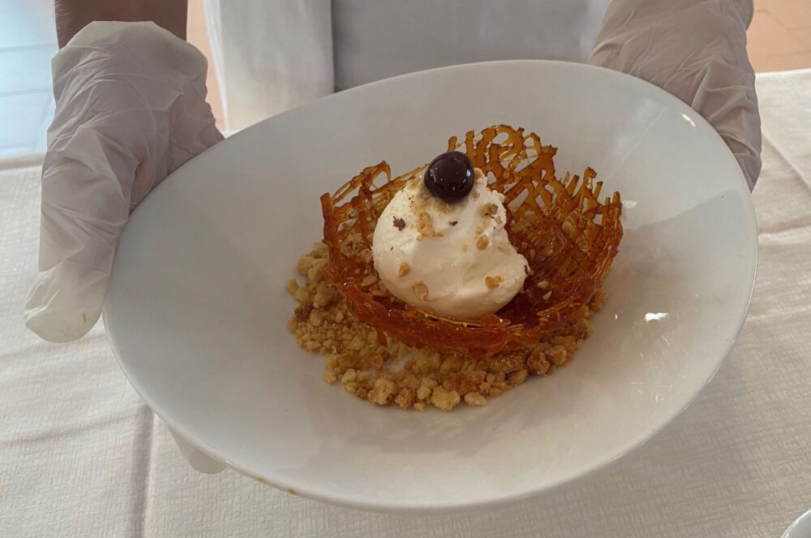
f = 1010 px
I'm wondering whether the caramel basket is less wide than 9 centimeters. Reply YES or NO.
NO
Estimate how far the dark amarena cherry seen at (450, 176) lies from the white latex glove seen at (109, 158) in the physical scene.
13.3 centimeters
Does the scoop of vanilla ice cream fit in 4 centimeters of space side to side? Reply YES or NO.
NO
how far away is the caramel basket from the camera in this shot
43.0 centimeters
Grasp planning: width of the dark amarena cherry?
1.9 centimeters
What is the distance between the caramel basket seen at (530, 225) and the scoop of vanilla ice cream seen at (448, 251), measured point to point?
5.5 centimeters
